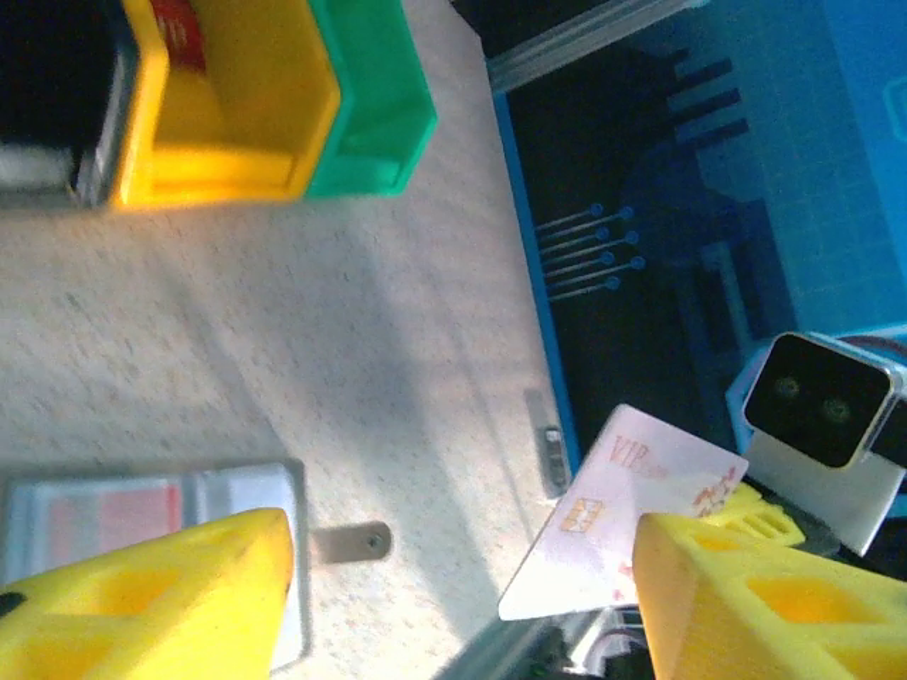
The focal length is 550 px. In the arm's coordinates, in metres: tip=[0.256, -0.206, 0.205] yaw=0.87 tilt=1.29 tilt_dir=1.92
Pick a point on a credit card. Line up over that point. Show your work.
Credit card: pixel (624, 512)
Spot straight below the gripper: left of the image
Offset right in the image ≈ 0.057 m
Offset up in the image ≈ 0.014 m
Image right, in the arm's axes = (cos(yaw), sin(yaw)) = (cos(0.87), sin(0.87)) = (0.645, 0.764)
Image up, in the arm's axes = (-sin(yaw), cos(yaw)) = (-0.764, 0.645)
Move = offset right × image right + offset up × image up = 0.057 × (0.645, 0.764) + 0.014 × (-0.764, 0.645) = (0.026, 0.053) m
Goal = tip + move = (0.256, -0.206) + (0.026, 0.053) = (0.282, -0.153) m
Distance to move = √(0.026² + 0.053²) = 0.059 m
Lined up to begin with (within 0.02 m)? 0.059 ≥ 0.02, so no
